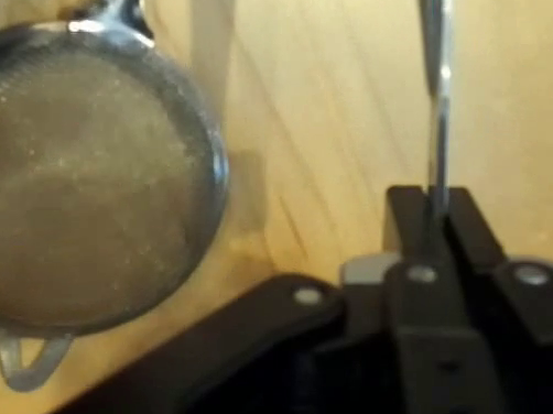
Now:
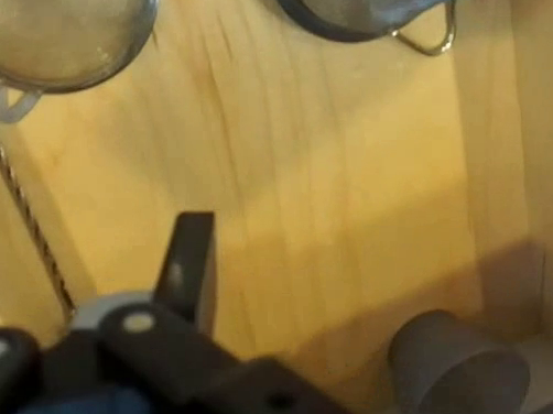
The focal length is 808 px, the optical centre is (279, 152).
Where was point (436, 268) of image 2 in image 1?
out of view
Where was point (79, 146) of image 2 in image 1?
hidden
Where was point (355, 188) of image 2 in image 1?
hidden
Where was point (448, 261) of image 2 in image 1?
out of view
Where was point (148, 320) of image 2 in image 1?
on the gripper
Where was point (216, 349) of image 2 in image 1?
on the gripper
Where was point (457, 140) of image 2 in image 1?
out of view
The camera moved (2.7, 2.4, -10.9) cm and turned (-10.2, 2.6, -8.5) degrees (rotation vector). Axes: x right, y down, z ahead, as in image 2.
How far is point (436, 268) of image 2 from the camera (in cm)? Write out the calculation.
Same point in image 1: out of view, so can't triangulate
Depth by eye ≈ 43.3 cm
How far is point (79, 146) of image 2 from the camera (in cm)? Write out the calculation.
Same point in image 1: hidden, so can't triangulate
Depth by eye ≈ 32.5 cm
